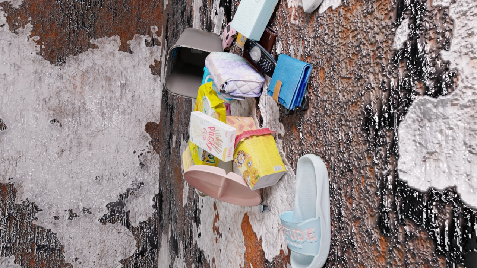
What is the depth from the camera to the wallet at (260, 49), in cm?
93.9
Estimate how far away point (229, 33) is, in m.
1.18
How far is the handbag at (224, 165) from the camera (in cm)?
115.5
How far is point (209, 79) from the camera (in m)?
1.10
